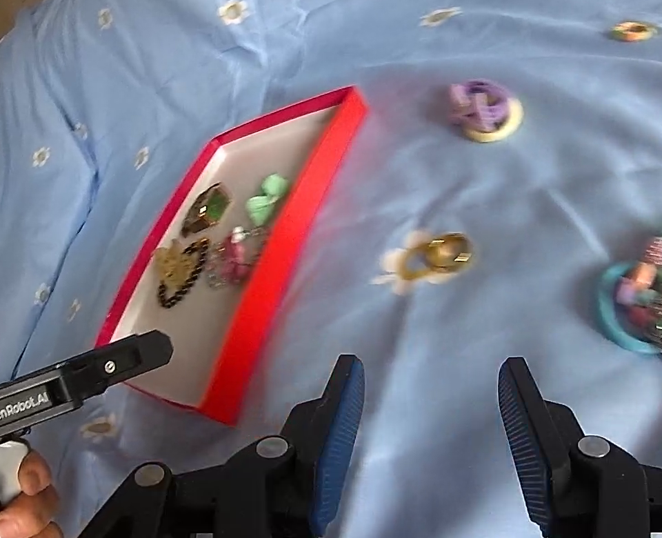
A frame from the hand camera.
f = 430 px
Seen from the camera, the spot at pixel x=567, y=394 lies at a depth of 133 mm.
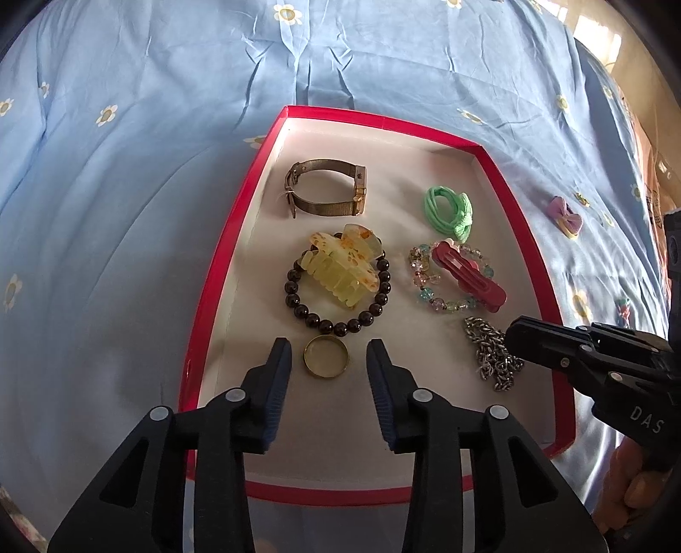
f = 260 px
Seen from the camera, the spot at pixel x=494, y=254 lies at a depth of 174 mm.
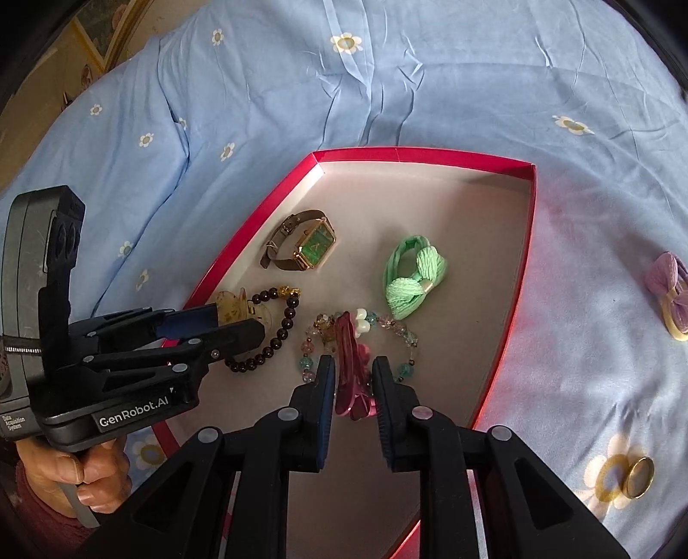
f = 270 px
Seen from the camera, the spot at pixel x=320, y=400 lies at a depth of 86 mm.
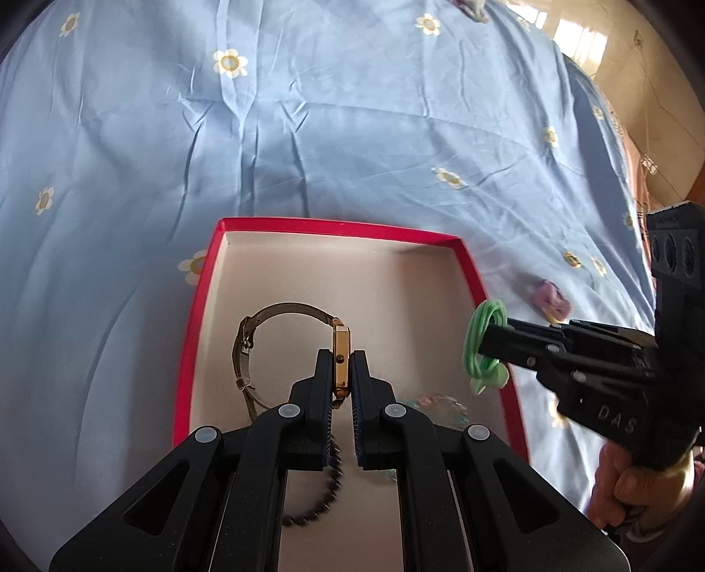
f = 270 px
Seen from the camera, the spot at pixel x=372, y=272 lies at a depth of 221 mm.
